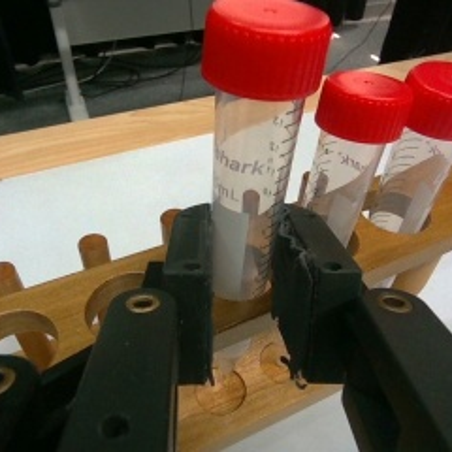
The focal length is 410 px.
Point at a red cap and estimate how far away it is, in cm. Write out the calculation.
Location: (268, 34)
Opposite edges: (203, 44), (324, 54)
Span in the image = √((324 − 203)² + (54 − 44)²) = 121 px
Physical span ≈ 1.9 cm
Distance from the camera = focal length × physical span ÷ span in the image = 410 × 1.9 ÷ 121 = 6.4 cm
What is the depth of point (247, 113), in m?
0.07
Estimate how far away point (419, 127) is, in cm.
9.9
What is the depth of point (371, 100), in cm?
9.0
